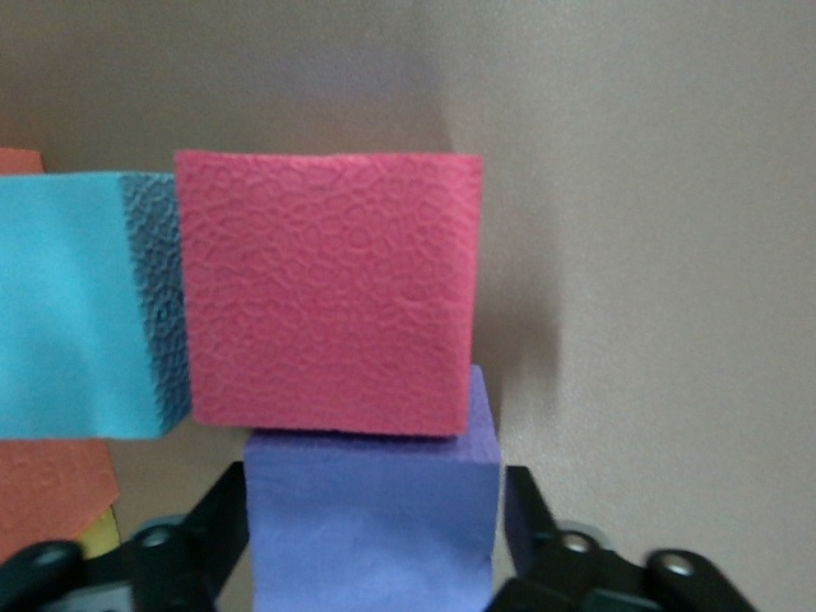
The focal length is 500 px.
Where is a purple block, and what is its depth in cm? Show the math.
Position in the image: (370, 510)
Opposite edges: (247, 502), (499, 487)
Span in pixels = √((499 − 247)² + (502 − 487)²) = 252 px
Physical span ≈ 6.0 cm
Distance = focal length × physical span ÷ span in pixels = 500 × 6.0 ÷ 252 = 11.9 cm
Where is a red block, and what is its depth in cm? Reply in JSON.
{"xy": [325, 293], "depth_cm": 9.9}
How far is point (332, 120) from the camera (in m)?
0.148
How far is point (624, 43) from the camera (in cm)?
14.0
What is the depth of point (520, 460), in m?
0.172
